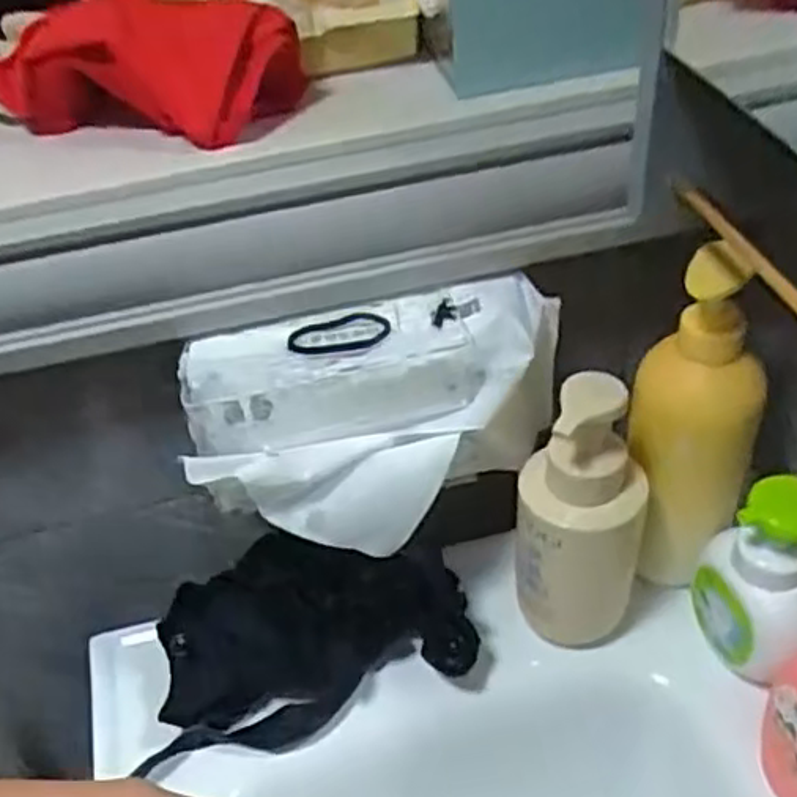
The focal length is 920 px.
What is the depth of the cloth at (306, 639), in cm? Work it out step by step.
Endpoints: (132, 775), (477, 630)
Physical size ≈ 24.7 cm
Apparent size = √((477 - 132)² + (775 - 630)²) = 374 px
Depth = focal length · physical size / apparent size = 920 · 24.7 / 374 = 60.8 cm
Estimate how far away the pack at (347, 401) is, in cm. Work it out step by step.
Endpoints: (182, 465), (554, 386)
Physical size ≈ 23.1 cm
Apparent size = √((554 - 182)² + (465 - 386)²) = 380 px
Depth = focal length · physical size / apparent size = 920 · 23.1 / 380 = 55.9 cm
